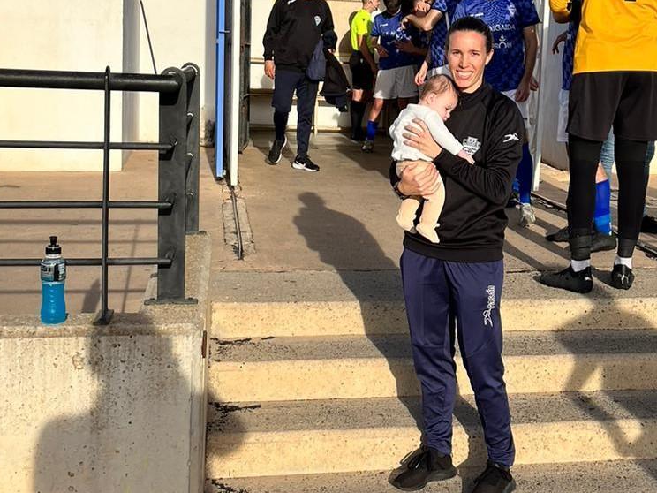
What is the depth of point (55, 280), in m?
3.260
